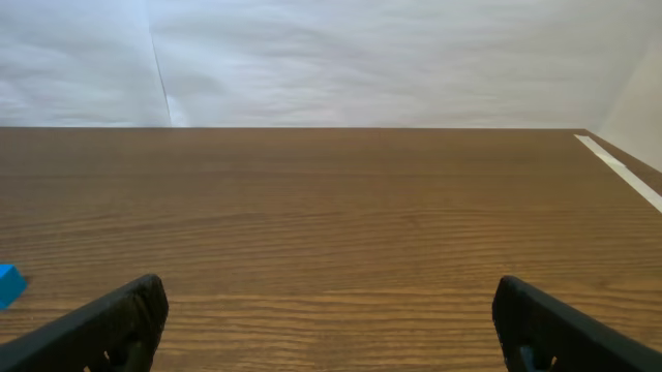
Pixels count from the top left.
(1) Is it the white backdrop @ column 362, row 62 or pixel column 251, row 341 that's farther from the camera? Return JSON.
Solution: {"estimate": "white backdrop @ column 362, row 62"}
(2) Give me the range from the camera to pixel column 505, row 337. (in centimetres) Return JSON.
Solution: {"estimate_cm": 9.1}
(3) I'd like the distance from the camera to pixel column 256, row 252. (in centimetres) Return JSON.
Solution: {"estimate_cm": 35.7}
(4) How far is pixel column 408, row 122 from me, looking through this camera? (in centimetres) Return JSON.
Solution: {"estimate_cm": 63.5}
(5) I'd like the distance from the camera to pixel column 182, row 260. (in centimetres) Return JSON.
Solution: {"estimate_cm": 34.3}
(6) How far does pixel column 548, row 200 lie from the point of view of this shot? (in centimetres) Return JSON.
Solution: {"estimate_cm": 45.2}
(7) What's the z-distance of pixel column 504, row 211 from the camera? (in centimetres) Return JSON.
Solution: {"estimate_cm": 42.9}
